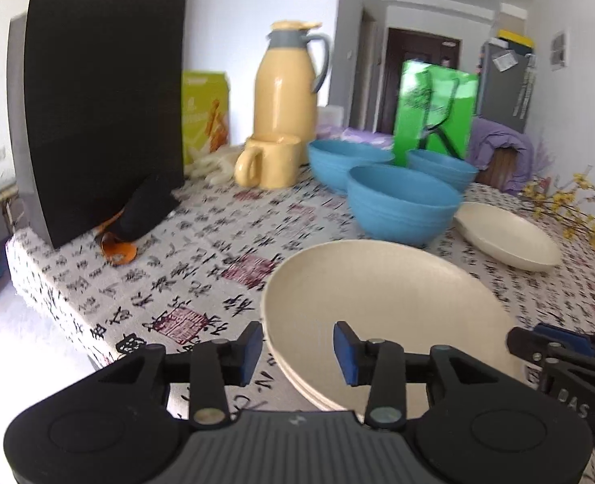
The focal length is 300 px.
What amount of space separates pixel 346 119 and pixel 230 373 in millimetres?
3707

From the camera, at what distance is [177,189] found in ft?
1.549

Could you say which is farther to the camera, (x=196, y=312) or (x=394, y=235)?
(x=394, y=235)

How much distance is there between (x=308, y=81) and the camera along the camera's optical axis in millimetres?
548

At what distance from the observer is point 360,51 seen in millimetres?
3413

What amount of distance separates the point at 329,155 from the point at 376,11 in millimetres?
4415

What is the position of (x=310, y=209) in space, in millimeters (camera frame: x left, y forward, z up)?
(-18, 431, 46)

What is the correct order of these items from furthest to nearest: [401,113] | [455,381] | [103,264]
1. [401,113]
2. [103,264]
3. [455,381]

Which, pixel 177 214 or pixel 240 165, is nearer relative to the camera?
pixel 177 214

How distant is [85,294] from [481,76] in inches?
136.92

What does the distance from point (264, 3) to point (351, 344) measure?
350.9 cm

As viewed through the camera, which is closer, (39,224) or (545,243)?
(39,224)

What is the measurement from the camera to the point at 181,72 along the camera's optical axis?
39.0cm

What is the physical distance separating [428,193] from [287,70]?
36.6cm

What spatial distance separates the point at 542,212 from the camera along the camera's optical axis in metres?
0.558

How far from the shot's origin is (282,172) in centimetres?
48.8

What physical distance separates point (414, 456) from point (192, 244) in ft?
1.048

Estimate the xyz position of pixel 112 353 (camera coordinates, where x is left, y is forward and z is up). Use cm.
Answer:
(14.2, 18.8, -8.3)

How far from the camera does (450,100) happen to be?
56.0cm

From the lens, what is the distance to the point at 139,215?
0.352 m

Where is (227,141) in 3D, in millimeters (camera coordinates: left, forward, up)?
(159, 650, 229)

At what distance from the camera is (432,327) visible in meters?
0.222

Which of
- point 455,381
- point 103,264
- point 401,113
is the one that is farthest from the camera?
point 401,113
